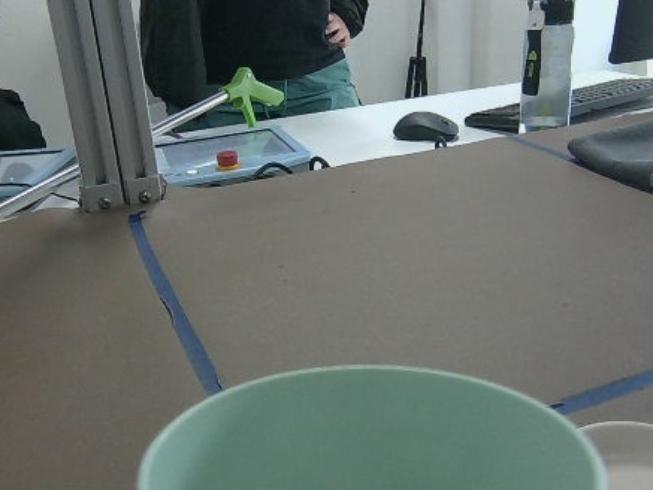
Query: Given the point at (257,217) and the point at (17,211), return the one farther from the camera.
Result: The point at (17,211)
Query: Estimate the camera's range to the point at (184,181). No need to be exact. Say it as you would aloud.
Result: Ninety-two centimetres
Query: dist the point at (221,29) to the point at (184,181)? No need to be exact. Say it as you would aloud.
Result: Sixty-four centimetres
Query: Check whether the distance from the camera to the point at (610,212) exceeds 40 centimetres. Reply YES or NO.
Result: YES
Query: If I'm looking through this camera, how far away is the point at (148,262)? No need to be exact. Say it as you would aloud.
Result: Forty-nine centimetres
Query: How far does the point at (257,217) sit from the point at (17,211)? No need to be exact. Say it as you would aloud.
Result: Forty-five centimetres
